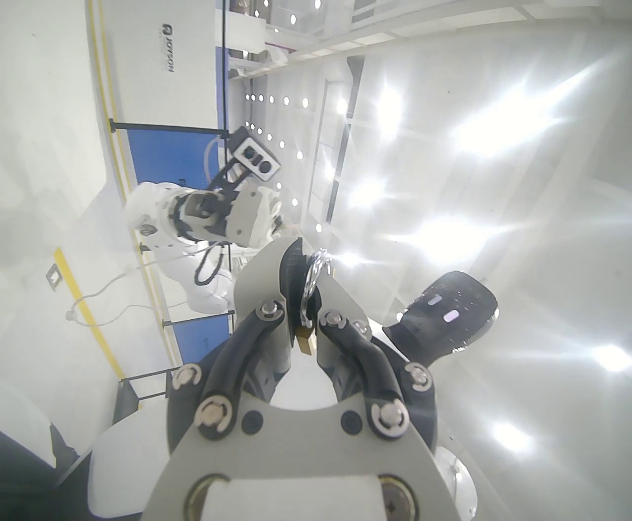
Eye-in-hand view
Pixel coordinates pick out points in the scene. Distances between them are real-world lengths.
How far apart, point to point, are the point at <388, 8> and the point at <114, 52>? 437 cm
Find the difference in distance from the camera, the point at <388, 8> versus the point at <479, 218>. 90 cm
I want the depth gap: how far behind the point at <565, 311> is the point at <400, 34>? 145 cm
